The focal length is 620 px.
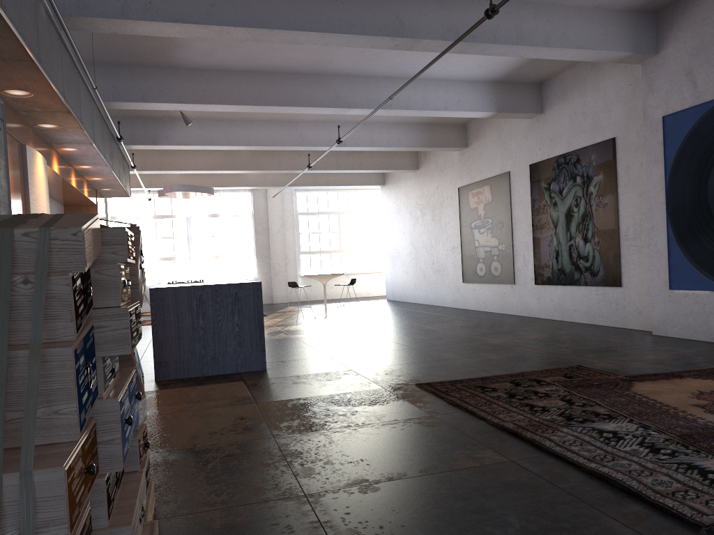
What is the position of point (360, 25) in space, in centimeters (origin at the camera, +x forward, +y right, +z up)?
(641, -24, 265)

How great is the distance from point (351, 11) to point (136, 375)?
197 inches

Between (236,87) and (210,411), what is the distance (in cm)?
558

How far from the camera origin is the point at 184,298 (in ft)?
21.1

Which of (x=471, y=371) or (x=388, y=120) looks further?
(x=388, y=120)

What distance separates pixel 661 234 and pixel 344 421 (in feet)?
17.2

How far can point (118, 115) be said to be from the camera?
10.9 meters

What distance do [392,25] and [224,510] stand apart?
5.33 metres

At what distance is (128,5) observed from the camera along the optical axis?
572 centimetres

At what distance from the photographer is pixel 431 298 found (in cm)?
1554

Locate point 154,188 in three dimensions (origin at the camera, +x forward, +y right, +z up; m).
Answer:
(16.68, -6.19, 2.50)

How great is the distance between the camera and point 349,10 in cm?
637

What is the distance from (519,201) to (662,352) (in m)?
5.27

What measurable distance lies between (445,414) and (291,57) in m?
5.95

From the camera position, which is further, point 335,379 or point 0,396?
point 335,379

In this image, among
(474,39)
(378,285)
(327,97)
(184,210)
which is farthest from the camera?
(378,285)

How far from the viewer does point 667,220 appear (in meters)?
7.53

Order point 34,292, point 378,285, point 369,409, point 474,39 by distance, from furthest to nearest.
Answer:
point 378,285 → point 474,39 → point 369,409 → point 34,292

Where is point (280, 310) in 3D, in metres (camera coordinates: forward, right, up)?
(16.61, -2.76, -0.79)

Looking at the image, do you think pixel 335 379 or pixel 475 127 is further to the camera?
pixel 475 127

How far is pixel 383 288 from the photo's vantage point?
21701mm

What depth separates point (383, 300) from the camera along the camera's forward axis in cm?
1865

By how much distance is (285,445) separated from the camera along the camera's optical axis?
12.4 ft
